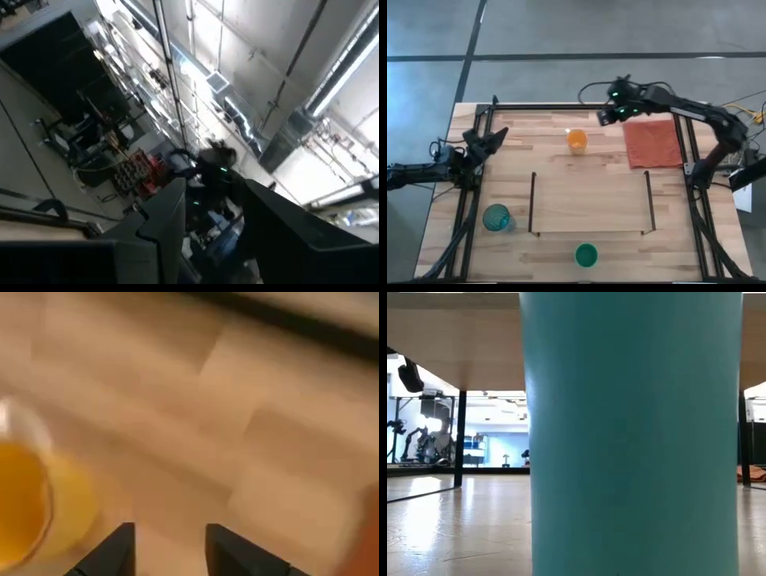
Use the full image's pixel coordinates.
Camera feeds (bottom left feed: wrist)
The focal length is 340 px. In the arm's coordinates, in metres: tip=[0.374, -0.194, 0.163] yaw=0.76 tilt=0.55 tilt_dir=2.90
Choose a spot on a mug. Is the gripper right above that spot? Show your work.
Mug: at (6, 505)
Going straight down, the gripper lands at: (227, 523)
Offset right in the image ≈ -0.127 m
Offset up in the image ≈ 0.012 m
Image right, in the arm's axes = (cos(yaw), sin(yaw)) = (cos(0.76), sin(0.76)) = (0.725, 0.689)
Image up, in the arm's axes = (-sin(yaw), cos(yaw)) = (-0.689, 0.725)
Move = offset right × image right + offset up × image up = -0.127 × (0.725, 0.689) + 0.012 × (-0.689, 0.725) = (-0.100, -0.079) m
Goal = tip + move = (0.374, -0.194) + (-0.100, -0.079) = (0.274, -0.273) m
Length of the move = √((-0.100)² + (-0.079)²) = 0.127 m
Lined up (within 0.02 m)? 0.127 ≥ 0.02, so no
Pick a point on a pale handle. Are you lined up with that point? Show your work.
Pale handle: at (17, 416)
Going straight down, the gripper lands at: (227, 523)
Offset right in the image ≈ -0.196 m
Offset up in the image ≈ 0.100 m
Image right, in the arm's axes = (cos(yaw), sin(yaw)) = (cos(0.76), sin(0.76)) = (0.725, 0.689)
Image up, in the arm's axes = (-sin(yaw), cos(yaw)) = (-0.689, 0.725)
Move = offset right × image right + offset up × image up = -0.196 × (0.725, 0.689) + 0.100 × (-0.689, 0.725) = (-0.211, -0.063) m
Goal = tip + move = (0.374, -0.194) + (-0.211, -0.063) = (0.163, -0.257) m
Length of the move = √((-0.211)² + (-0.063)²) = 0.220 m
Lined up (within 0.02 m)? 0.220 ≥ 0.02, so no
